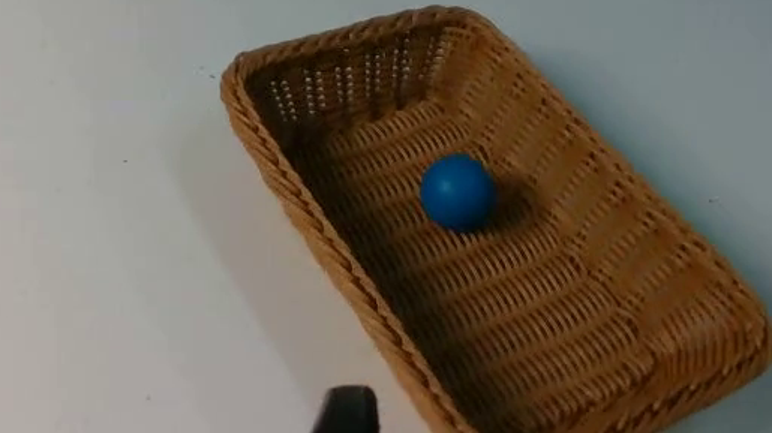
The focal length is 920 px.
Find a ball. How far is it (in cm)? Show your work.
Location: (454, 192)
Endpoints: (459, 153), (459, 232)
Span in pixels = 232 - 153 = 79 px
Physical span ≈ 4.6 cm
Depth = focal length * physical span / span in pixels = 920 * 4.6 / 79 = 53.6 cm
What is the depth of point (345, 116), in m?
0.594
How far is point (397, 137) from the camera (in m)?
0.597
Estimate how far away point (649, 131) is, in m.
0.649
